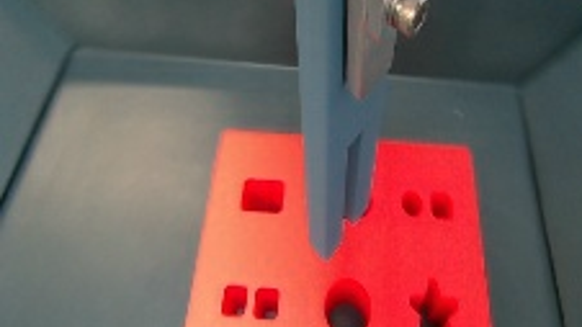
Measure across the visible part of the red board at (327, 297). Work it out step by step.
Real size ≈ 22.9 cm
Edge pixels: (191, 297), (488, 297)
Size in the image = 488 - 191 = 297 px
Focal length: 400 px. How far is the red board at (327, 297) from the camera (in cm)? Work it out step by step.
Distance from the camera = focal length × real size / size in the image = 400 × 22.9 / 297 = 30.8 cm
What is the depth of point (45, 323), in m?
0.350
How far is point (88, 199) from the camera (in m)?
0.401
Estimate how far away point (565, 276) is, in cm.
35.6
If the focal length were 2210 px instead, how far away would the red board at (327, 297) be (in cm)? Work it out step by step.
Distance from the camera = focal length × real size / size in the image = 2210 × 22.9 / 297 = 170.4 cm
